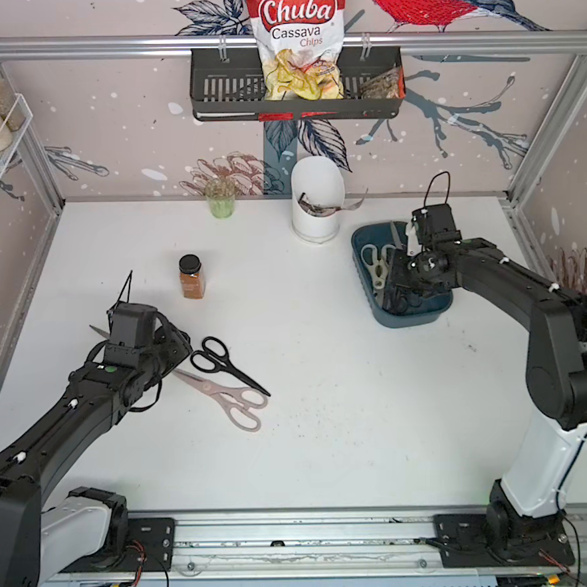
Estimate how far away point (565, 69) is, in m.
1.022
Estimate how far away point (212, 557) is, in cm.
73.7
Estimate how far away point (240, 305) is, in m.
1.017
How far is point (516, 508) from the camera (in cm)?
64.0
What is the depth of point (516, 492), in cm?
63.6
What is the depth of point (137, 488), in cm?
80.7
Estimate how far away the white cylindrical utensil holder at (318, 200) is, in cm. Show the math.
Physical size ≈ 20.6 cm
Edge pixels: (318, 155), (318, 244)
Size in the image = 244 − 155 = 89 px
Focal length ≈ 480 px
Distance from the camera = focal length × physical size / size in the image = 480 × 20.6 / 89 = 111.1 cm
